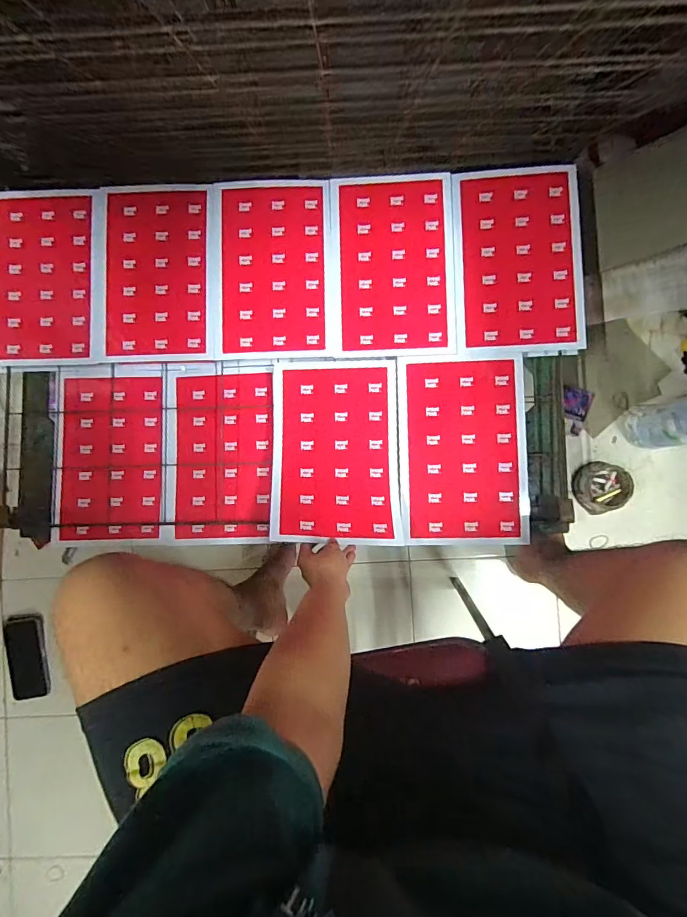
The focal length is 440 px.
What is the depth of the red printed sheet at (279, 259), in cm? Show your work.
Edges: (272, 183), (273, 355)
Physical size: about 30.9 cm
Size in pixels = sqrt((273 - 272)^2 + (355 - 183)^2) = 172 px
Depth = focal length * physical size / size in pixels = 440 * 30.9 / 172 = 79.0 cm
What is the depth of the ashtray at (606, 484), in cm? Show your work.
Edges: (571, 488), (634, 488)
Physical size: about 12.8 cm
Size in pixels = 634 - 571 = 63 px
Depth = focal length * physical size / size in pixels = 440 * 12.8 / 63 = 89.4 cm
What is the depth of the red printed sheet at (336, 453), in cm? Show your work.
Edges: (337, 361), (337, 540)
Physical size: about 30.3 cm
Size in pixels = 540 - 361 = 179 px
Depth = focal length * physical size / size in pixels = 440 * 30.3 / 179 = 74.5 cm
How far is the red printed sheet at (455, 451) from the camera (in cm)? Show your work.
Edges: (461, 359), (461, 544)
Physical size: about 31.3 cm
Size in pixels = 544 - 359 = 185 px
Depth = focal length * physical size / size in pixels = 440 * 31.3 / 185 = 74.4 cm
